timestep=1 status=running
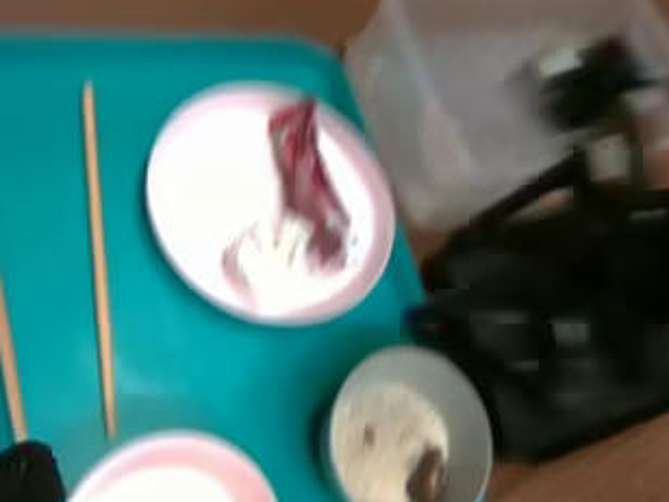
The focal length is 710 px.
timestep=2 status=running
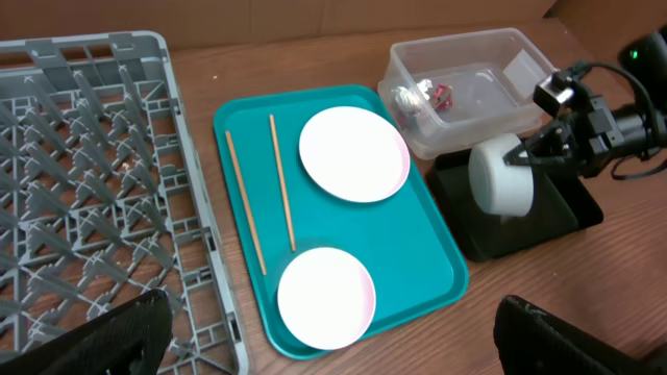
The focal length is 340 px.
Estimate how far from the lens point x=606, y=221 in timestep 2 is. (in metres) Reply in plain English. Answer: The estimated depth of point x=606, y=221 in timestep 2 from the camera is 0.618 m.
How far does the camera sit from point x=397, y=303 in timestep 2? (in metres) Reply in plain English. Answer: The range from the camera to point x=397, y=303 in timestep 2 is 0.469 m.
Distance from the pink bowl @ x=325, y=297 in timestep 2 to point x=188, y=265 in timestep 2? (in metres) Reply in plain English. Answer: The direct distance between point x=188, y=265 in timestep 2 and the pink bowl @ x=325, y=297 in timestep 2 works out to 0.184 m.
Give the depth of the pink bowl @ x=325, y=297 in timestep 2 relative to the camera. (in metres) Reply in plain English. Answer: The depth of the pink bowl @ x=325, y=297 in timestep 2 is 0.450 m.
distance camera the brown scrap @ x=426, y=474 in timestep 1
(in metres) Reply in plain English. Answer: Measured from the camera, the brown scrap @ x=426, y=474 in timestep 1 is 0.485 m away.
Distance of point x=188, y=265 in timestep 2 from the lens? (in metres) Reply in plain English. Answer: Point x=188, y=265 in timestep 2 has a depth from the camera of 0.435 m.
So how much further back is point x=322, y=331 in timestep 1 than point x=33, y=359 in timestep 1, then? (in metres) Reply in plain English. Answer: Depth-wise, point x=322, y=331 in timestep 1 exceeds point x=33, y=359 in timestep 1 by 0.078 m.
